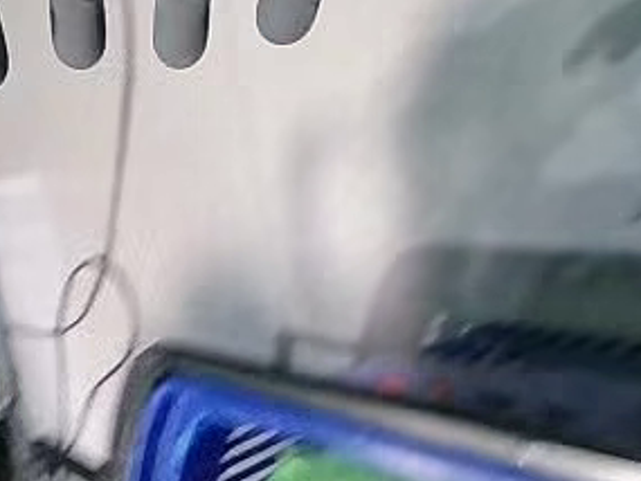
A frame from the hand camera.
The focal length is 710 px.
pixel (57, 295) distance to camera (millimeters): 977
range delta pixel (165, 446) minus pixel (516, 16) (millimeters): -236
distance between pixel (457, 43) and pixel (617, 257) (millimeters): 205
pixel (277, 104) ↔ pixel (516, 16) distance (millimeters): 231
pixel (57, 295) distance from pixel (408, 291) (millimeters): 529
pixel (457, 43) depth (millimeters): 639
